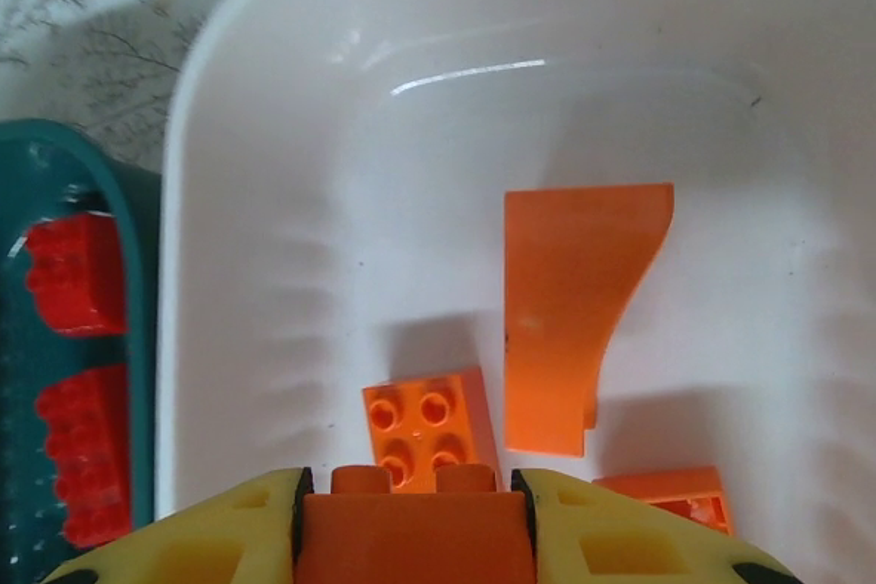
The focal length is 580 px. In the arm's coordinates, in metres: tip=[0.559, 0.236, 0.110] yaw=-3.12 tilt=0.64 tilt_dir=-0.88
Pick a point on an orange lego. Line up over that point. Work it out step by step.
Orange lego: pixel (429, 421)
Spot straight below the gripper: (502, 434)
Error right in the image ≈ -0.023 m
Error up in the image ≈ -0.001 m
Image right, in the arm's axes = (cos(yaw), sin(yaw)) = (cos(-3.12), sin(-3.12)) = (-1.000, -0.022)
Image up, in the arm's axes = (-sin(yaw), cos(yaw)) = (0.022, -1.000)
Move = error right × image right + error up × image up = -0.023 × (-1.000, -0.022) + (-0.001) × (0.022, -1.000) = (0.023, 0.002) m
Goal = tip + move = (0.559, 0.236) + (0.023, 0.002) = (0.582, 0.238) m
Length of the move = √(0.023² + 0.002²) = 0.023 m
Lined up before moving (within 0.02 m)? 0.023 ≥ 0.02, so no
